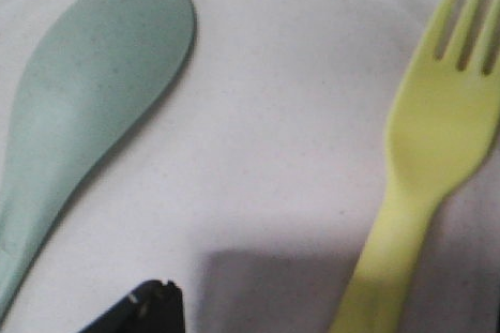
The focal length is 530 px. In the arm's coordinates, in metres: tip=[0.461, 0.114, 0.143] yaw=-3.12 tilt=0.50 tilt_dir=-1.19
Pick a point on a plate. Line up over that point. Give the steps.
Plate: pixel (241, 198)
Spot straight below the gripper: (348, 308)
Gap right in the image ≈ -0.027 m
Gap up in the image ≈ 0.028 m
Image right, in the arm's axes = (cos(yaw), sin(yaw)) = (cos(-3.12), sin(-3.12)) = (-1.000, -0.022)
Image up, in the arm's axes = (-sin(yaw), cos(yaw)) = (0.022, -1.000)
Move = gap right × image right + gap up × image up = -0.027 × (-1.000, -0.022) + 0.028 × (0.022, -1.000) = (0.028, -0.027) m
New position = tip + move = (0.461, 0.114) + (0.028, -0.027) = (0.489, 0.087) m
Distance to move = √(0.028² + (-0.027)²) = 0.039 m
Lined up before moving (within 0.02 m)? 0.039 ≥ 0.02, so no
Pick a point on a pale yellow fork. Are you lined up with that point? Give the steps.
Pale yellow fork: pixel (443, 119)
Spot straight below the gripper: (348, 308)
Gap right in the image ≈ 0.025 m
Gap up in the image ≈ 0.045 m
Image right, in the arm's axes = (cos(yaw), sin(yaw)) = (cos(-3.12), sin(-3.12)) = (-1.000, -0.022)
Image up, in the arm's axes = (-sin(yaw), cos(yaw)) = (0.022, -1.000)
Move = gap right × image right + gap up × image up = 0.025 × (-1.000, -0.022) + 0.045 × (0.022, -1.000) = (-0.024, -0.046) m
New position = tip + move = (0.461, 0.114) + (-0.024, -0.046) = (0.437, 0.068) m
Distance to move = √((-0.024)² + (-0.046)²) = 0.052 m
Lined up (within 0.02 m)? 0.052 ≥ 0.02, so no
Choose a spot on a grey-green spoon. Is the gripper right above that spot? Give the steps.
Grey-green spoon: pixel (110, 55)
Spot straight below the gripper: (348, 308)
Gap right in the image ≈ -0.056 m
Gap up in the image ≈ 0.063 m
Image right, in the arm's axes = (cos(yaw), sin(yaw)) = (cos(-3.12), sin(-3.12)) = (-1.000, -0.022)
Image up, in the arm's axes = (-sin(yaw), cos(yaw)) = (0.022, -1.000)
Move = gap right × image right + gap up × image up = -0.056 × (-1.000, -0.022) + 0.063 × (0.022, -1.000) = (0.057, -0.062) m
New position = tip + move = (0.461, 0.114) + (0.057, -0.062) = (0.518, 0.052) m
Distance to move = √(0.057² + (-0.062)²) = 0.084 m
Lined up (within 0.02 m)? 0.084 ≥ 0.02, so no
